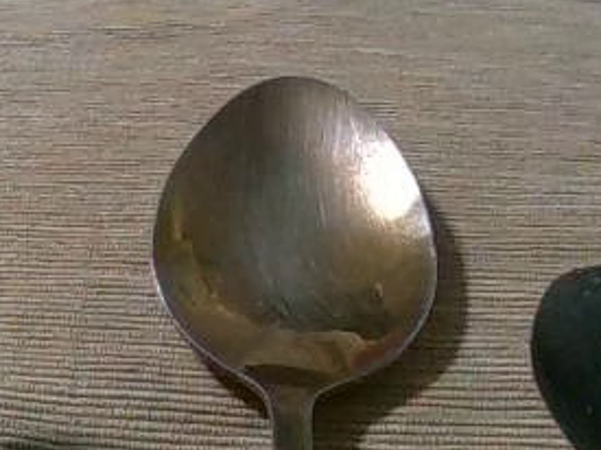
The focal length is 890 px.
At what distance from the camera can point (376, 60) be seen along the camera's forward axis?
0.612ft

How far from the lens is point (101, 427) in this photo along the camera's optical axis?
0.354ft

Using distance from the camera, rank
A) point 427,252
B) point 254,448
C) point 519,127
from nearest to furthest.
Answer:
point 254,448 < point 427,252 < point 519,127

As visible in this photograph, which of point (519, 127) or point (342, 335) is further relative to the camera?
point (519, 127)

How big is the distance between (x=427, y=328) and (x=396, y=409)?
1.6cm

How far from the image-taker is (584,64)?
18.9cm

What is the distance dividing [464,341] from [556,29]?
4.03 inches

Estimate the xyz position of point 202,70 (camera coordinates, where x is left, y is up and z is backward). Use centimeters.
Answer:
(2.0, 3.1, -17.9)

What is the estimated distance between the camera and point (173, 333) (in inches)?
4.80

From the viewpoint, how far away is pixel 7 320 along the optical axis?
0.396ft

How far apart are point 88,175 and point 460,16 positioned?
100 millimetres

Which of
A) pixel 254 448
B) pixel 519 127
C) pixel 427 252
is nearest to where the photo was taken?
pixel 254 448

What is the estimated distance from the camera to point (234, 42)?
190 millimetres

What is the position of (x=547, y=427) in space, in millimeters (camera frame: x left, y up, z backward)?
(-30, -25, -114)

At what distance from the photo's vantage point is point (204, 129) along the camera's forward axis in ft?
0.478

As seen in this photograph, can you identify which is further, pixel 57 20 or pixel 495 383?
pixel 57 20

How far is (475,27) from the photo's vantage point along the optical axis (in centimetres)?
20.1

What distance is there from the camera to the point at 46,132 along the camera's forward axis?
0.521ft

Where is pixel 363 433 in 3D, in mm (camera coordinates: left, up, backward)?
(-8, -26, -111)

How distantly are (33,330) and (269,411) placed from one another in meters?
0.036

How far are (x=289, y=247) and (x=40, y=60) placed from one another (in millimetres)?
83

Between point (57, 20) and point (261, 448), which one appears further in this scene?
point (57, 20)

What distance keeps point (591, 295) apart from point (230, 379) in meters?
0.047
